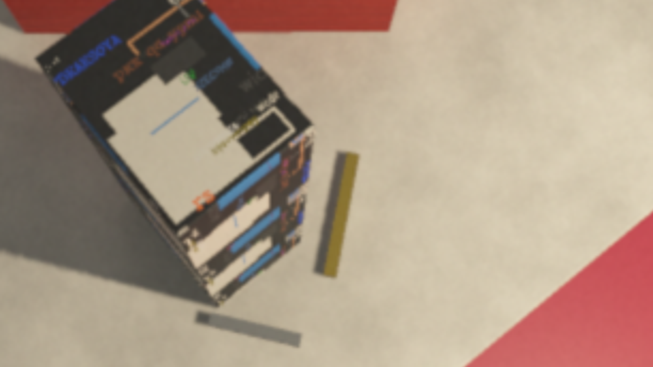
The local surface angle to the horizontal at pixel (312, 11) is 90 deg.
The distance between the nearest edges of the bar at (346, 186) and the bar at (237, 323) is 45 millimeters.
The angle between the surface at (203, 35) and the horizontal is 0 deg.
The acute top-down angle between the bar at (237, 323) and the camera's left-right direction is 12 deg.
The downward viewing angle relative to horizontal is 74 deg.
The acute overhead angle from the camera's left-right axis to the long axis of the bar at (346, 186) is 79 deg.
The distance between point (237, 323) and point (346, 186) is 127 millimeters.
